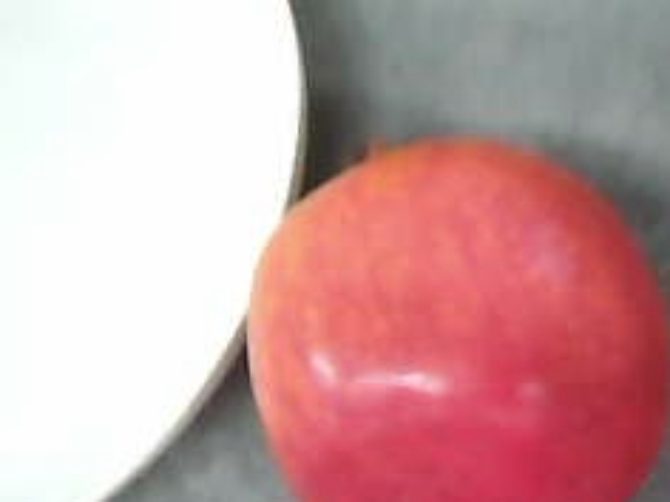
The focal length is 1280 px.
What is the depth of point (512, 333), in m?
0.204
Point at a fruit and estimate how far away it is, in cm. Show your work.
Pixel: (461, 333)
Edge pixels: (279, 465), (639, 249)
Size in pixels = √((639 - 279)² + (465 - 249)²) = 420 px
True size ≈ 7.3 cm
Distance from the camera = focal length · true size / size in pixels = 1280 · 7.3 / 420 = 22.2 cm
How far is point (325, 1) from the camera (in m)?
0.318
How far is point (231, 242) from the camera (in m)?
0.287
